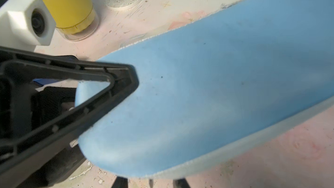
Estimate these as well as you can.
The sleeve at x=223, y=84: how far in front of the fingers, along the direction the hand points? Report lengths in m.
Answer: approximately 0.019 metres
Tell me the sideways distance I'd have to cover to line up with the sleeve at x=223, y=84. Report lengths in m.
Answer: 0.044 metres right
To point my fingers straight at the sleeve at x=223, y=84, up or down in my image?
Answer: up
